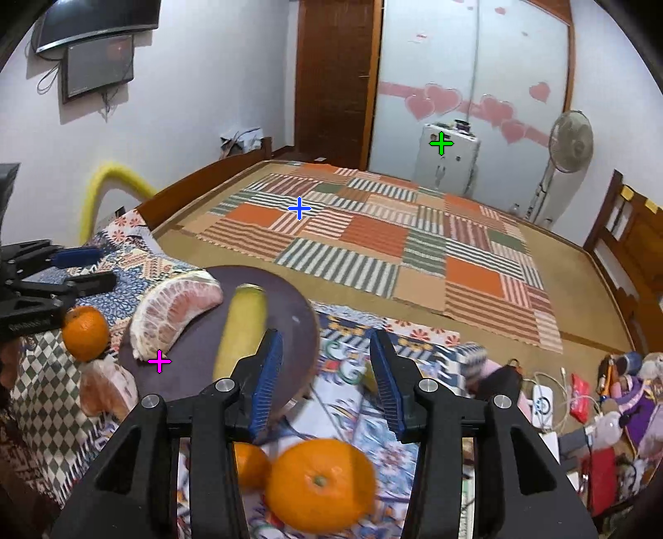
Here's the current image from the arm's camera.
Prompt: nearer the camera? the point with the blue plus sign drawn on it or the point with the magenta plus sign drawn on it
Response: point with the magenta plus sign drawn on it

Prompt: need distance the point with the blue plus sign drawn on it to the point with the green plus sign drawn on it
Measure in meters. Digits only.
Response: 1.085

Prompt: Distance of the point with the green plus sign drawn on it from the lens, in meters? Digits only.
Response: 1.292

